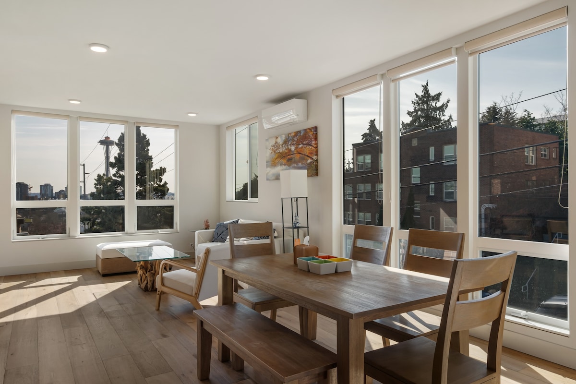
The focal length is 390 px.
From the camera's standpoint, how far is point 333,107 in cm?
468

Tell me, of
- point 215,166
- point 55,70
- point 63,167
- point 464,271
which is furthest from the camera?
point 215,166

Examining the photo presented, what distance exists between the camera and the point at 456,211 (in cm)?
342

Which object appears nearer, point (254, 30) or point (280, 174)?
point (254, 30)

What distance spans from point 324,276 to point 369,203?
7.48ft

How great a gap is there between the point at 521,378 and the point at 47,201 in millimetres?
6498

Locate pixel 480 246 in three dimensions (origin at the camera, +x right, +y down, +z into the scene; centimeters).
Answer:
(161, 46, 326)

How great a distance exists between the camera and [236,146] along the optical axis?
7227mm

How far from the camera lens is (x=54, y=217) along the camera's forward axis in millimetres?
6176

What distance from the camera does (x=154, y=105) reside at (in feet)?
19.4

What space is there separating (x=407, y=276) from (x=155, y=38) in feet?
9.24

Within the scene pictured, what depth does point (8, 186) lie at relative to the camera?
18.9ft

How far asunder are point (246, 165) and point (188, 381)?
15.4 ft

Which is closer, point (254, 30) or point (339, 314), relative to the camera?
point (339, 314)

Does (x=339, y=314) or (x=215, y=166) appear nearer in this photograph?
(x=339, y=314)

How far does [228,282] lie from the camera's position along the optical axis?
2.71 metres

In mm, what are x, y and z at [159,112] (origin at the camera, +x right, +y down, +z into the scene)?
(-2122, -1308, 6395)

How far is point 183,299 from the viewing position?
13.8 feet

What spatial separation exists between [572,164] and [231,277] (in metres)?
2.43

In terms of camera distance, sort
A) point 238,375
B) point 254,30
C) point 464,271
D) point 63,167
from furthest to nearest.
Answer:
point 63,167, point 254,30, point 238,375, point 464,271

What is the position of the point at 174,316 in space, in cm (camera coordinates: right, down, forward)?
(-113, 122, 383)

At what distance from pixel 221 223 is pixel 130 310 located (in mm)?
2385

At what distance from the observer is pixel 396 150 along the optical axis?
4008 mm
